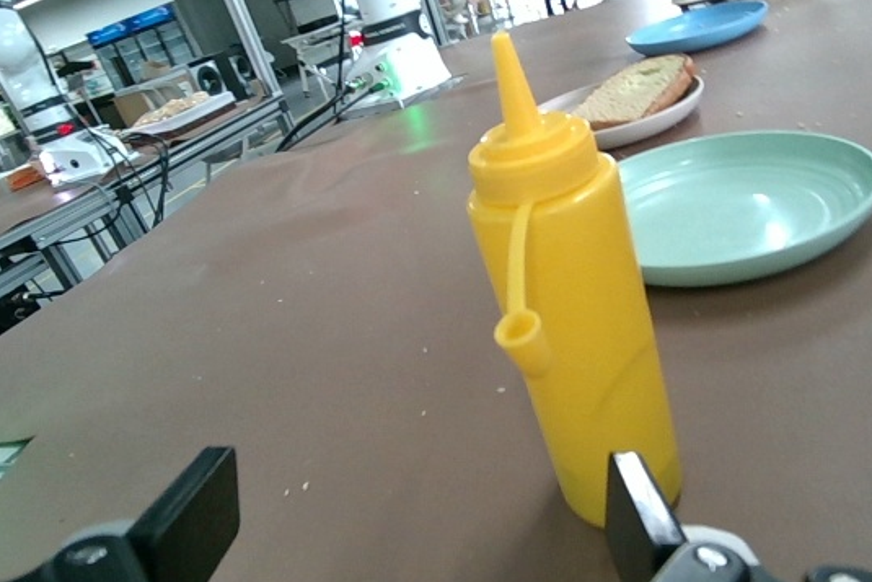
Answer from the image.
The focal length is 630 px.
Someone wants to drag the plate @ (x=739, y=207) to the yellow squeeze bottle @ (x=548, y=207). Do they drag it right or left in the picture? left
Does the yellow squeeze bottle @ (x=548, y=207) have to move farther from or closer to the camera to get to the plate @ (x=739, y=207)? farther
